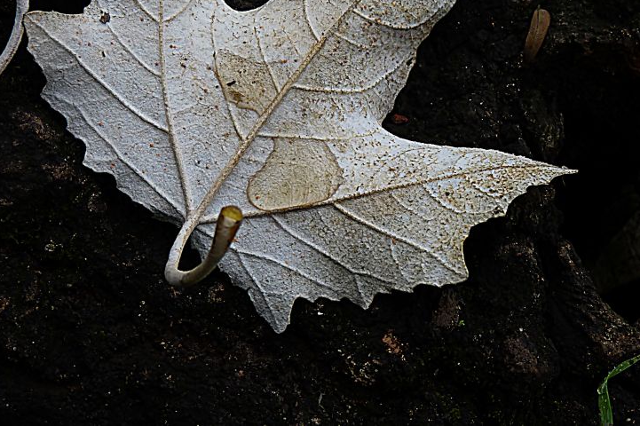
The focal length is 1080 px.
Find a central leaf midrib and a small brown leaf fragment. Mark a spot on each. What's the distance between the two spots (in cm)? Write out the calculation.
Central leaf midrib: pixel (296, 76), depth ~ 18.9 cm
Small brown leaf fragment: pixel (536, 34), depth ~ 20.8 cm
Gap in the image plane ~ 4.7 cm
Depth gap = 20.8 - 18.9 = 1.9 cm
Straight-line distance = sqrt(gap in the image plane**2 + depth gap**2) = sqrt(4.7**2 + 1.9**2) = 5.1 cm
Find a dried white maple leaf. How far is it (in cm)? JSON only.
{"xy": [279, 104], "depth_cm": 18.8}
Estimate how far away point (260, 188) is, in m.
0.18
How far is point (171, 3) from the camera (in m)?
0.19
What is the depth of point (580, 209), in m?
0.26
